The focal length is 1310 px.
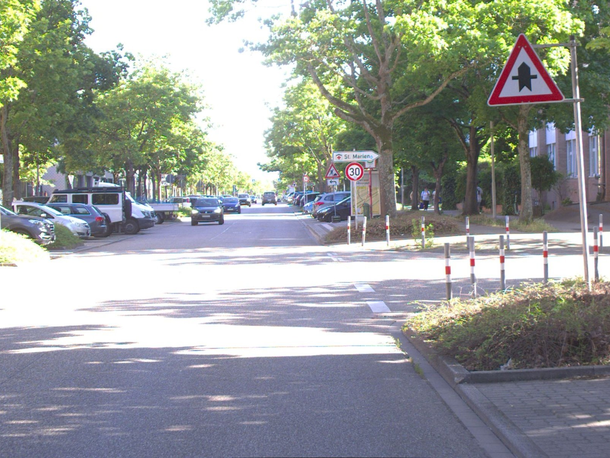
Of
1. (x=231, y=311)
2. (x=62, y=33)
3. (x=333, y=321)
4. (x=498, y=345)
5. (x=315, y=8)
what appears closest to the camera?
(x=498, y=345)

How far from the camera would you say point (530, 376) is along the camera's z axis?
10.5 metres

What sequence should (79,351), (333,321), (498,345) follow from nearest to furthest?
(498,345)
(79,351)
(333,321)

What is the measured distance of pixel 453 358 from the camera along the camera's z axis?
11449mm

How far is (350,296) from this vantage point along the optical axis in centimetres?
1934

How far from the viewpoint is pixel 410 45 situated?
4494cm

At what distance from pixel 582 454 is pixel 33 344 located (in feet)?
24.9

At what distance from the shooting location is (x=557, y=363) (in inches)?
427

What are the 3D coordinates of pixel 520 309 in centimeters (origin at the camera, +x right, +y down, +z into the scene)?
(203, 75, 1229)

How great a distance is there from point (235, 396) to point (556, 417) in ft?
8.48

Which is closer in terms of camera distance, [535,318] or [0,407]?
[0,407]

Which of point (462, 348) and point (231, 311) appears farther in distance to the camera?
point (231, 311)

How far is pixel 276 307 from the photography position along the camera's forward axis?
17928 mm

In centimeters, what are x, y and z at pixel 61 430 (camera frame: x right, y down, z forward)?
(-161, 133, 869)

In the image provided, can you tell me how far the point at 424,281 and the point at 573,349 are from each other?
11175mm

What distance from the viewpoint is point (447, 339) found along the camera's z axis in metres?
12.7

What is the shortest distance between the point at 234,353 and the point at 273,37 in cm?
3378

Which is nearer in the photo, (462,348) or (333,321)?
(462,348)

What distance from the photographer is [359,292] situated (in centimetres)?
1992

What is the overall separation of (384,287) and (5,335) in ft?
25.0

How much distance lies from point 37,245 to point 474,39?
14247 millimetres

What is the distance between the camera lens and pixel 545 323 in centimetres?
1147

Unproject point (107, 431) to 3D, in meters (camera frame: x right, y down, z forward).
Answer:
(-1.30, 1.33, 8.64)
